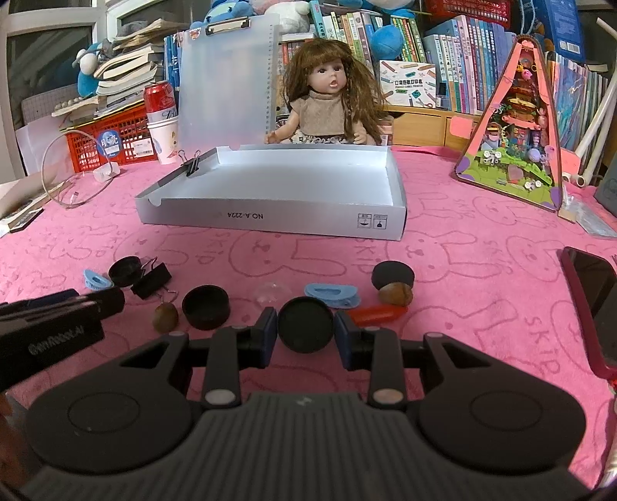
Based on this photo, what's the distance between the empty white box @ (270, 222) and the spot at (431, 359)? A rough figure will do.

220 millimetres

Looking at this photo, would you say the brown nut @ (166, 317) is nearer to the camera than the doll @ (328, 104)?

yes

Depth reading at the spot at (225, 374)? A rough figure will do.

66 millimetres

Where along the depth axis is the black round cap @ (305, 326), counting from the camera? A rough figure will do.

130 millimetres

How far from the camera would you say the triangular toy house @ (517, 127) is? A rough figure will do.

308 millimetres

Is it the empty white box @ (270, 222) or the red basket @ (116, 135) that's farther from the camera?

the red basket

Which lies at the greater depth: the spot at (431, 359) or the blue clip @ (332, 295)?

the blue clip @ (332, 295)

